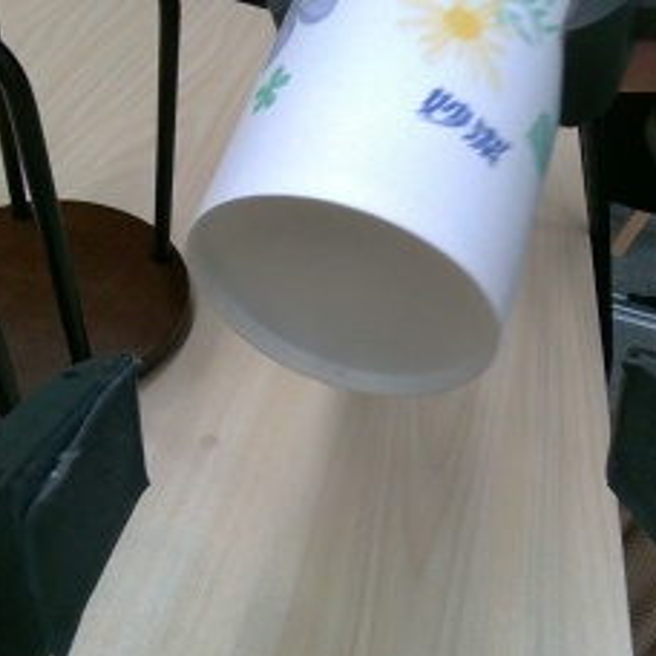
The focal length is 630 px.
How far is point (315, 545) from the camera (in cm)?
20.1
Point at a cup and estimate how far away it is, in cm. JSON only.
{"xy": [355, 246], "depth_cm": 9.2}
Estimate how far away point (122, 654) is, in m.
0.171
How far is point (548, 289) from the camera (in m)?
0.309
